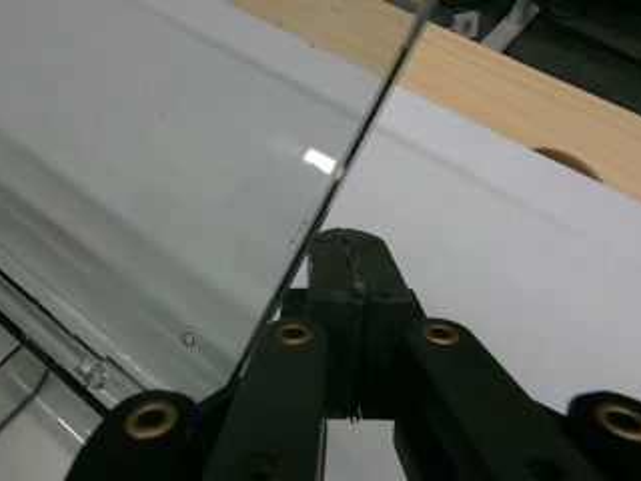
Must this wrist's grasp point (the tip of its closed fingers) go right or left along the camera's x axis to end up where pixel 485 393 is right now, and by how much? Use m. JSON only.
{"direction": "right", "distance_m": 0.017}

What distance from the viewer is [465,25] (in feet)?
4.377

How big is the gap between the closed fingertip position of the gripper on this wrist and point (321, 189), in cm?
8.0

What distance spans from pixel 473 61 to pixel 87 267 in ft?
0.833

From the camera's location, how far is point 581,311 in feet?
0.551

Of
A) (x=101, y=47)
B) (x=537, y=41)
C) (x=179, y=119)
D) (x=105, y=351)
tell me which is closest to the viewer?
(x=105, y=351)

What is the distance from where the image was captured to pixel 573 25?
4.748 feet

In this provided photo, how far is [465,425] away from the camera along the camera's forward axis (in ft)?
0.176

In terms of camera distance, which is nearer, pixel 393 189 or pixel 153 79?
pixel 393 189

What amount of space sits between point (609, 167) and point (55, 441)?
28.3cm

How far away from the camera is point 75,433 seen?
0.130m

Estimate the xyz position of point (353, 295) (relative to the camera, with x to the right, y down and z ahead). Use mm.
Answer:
(6, 10, 80)

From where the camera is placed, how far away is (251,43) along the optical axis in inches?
9.31

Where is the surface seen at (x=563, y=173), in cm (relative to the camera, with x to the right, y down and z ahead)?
(11.2, -3.1, 20.3)

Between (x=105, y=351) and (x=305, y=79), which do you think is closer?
(x=105, y=351)

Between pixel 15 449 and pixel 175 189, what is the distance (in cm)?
10.5

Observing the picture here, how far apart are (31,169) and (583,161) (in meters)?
0.275

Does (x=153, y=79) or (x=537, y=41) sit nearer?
(x=153, y=79)

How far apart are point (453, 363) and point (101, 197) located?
159mm

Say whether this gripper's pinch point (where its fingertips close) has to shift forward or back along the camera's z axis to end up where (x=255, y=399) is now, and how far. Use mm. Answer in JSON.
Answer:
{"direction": "back", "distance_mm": 56}

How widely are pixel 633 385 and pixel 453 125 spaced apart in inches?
5.15

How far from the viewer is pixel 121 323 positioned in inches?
5.86

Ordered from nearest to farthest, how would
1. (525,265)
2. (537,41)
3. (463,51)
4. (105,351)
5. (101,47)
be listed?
(105,351) → (525,265) → (101,47) → (463,51) → (537,41)

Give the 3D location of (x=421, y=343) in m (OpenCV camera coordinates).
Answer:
(0.016, 0.016, 0.070)

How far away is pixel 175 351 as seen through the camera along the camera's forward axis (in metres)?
0.146

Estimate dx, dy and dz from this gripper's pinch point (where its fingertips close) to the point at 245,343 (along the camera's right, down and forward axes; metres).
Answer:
(-0.031, 0.029, 0.037)

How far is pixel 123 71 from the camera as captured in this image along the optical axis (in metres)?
0.216
